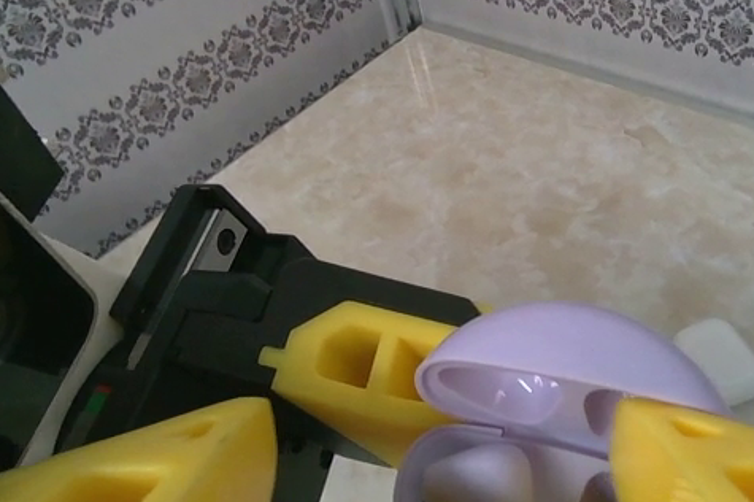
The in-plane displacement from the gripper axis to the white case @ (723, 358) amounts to 19 centimeters to the right and 21 centimeters down.
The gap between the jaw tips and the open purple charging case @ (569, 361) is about 2 centimeters.
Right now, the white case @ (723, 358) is 38 centimeters from the gripper tips.
